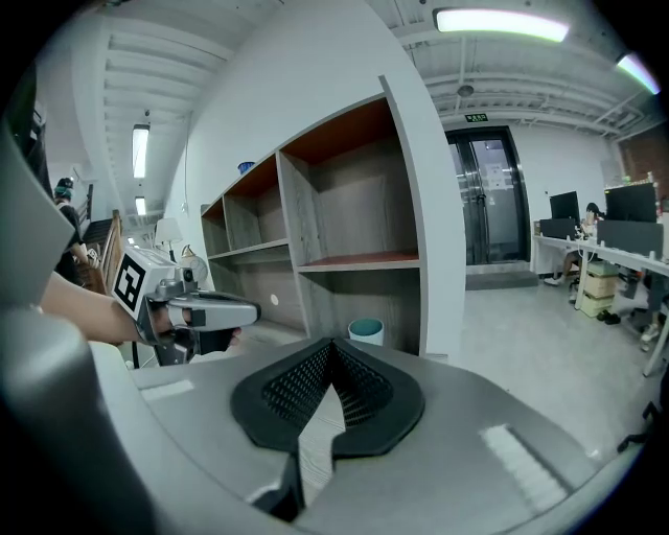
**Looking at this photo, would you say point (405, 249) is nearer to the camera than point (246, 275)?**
yes

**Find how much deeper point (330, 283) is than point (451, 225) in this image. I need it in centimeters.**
17.0 cm

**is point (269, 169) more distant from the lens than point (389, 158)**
yes

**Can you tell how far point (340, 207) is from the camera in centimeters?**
39.8 cm

